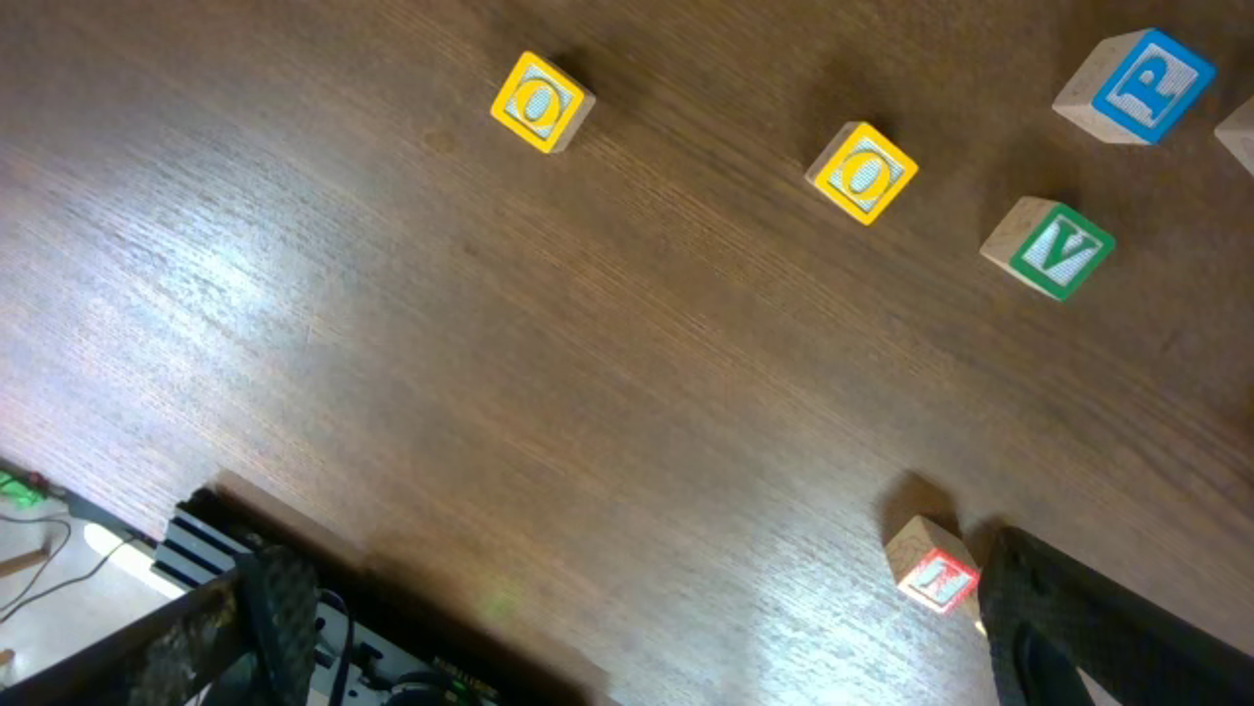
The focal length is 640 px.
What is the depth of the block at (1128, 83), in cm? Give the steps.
Actual span: about 4.0 cm
Endpoints: (1092, 55), (1175, 121)
Span in the image = sqrt((1175 - 1092)^2 + (121 - 55)^2) = 106 px
Depth = focal length * actual span / span in the image = 640 * 4.0 / 106 = 24.2 cm
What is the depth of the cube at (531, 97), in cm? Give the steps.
Actual span: about 3.5 cm
Endpoints: (505, 80), (577, 128)
Span in the image = sqrt((577 - 505)^2 + (128 - 80)^2) = 87 px
Depth = focal length * actual span / span in the image = 640 * 3.5 / 87 = 25.7 cm
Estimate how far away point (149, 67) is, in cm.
31.3
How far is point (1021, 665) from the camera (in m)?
0.082
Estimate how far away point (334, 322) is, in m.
0.345
